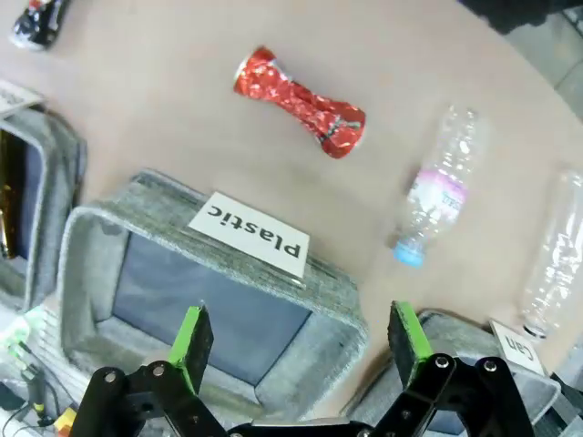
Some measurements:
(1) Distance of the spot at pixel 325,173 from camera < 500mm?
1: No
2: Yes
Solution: 2: Yes
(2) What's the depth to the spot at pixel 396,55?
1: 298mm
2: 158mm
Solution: 1: 298mm
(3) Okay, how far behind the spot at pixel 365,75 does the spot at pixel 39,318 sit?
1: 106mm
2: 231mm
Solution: 2: 231mm
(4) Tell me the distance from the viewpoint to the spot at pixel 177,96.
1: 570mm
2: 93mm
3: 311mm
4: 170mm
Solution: 3: 311mm
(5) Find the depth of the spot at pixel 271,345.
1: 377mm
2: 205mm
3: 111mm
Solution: 1: 377mm
